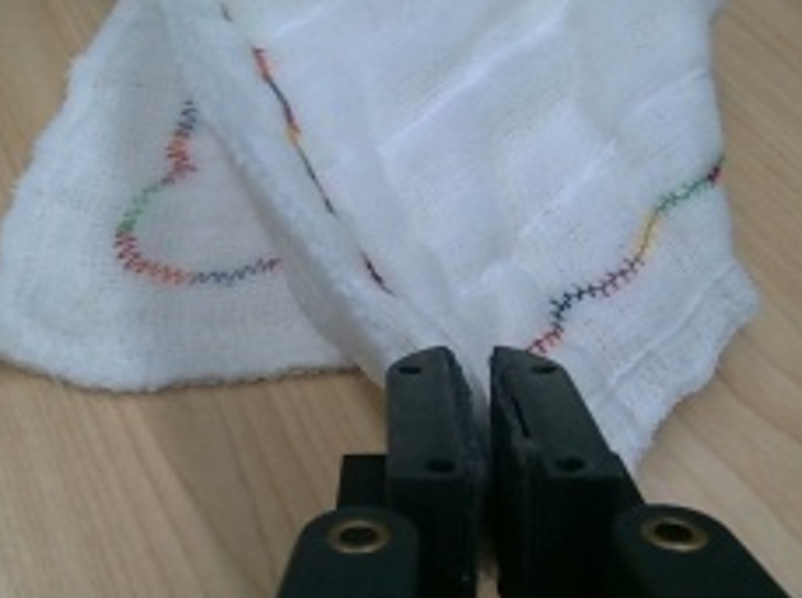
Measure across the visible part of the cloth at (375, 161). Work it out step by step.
Actual size ~ 16.4 cm
Opposite edges: (61, 118), (726, 211)
Size in pixels = sqrt((726 - 61)**2 + (211 - 118)**2) = 671 px
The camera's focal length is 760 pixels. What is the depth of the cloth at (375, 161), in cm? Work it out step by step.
Distance from the camera = focal length * actual size / size in pixels = 760 * 16.4 / 671 = 18.6 cm
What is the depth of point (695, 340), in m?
0.167
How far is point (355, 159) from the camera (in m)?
0.177
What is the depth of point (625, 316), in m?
0.166
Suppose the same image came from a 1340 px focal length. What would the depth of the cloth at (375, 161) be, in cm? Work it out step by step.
Distance from the camera = focal length * actual size / size in pixels = 1340 * 16.4 / 671 = 32.8 cm
